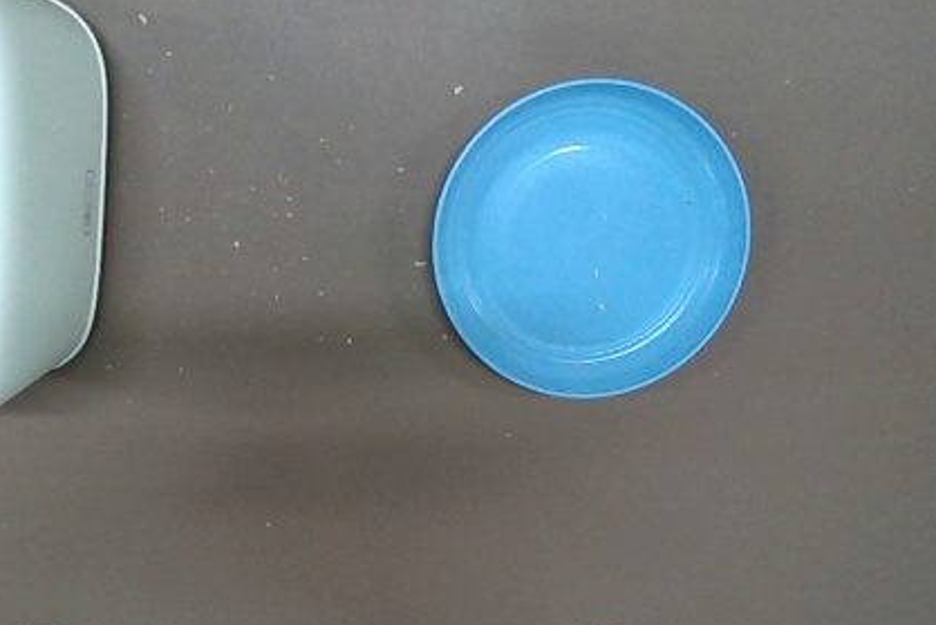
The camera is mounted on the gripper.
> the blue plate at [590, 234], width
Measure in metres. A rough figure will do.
0.20 m
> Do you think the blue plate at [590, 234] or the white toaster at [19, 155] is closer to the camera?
The white toaster
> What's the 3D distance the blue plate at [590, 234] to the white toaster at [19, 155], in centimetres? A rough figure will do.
34 cm
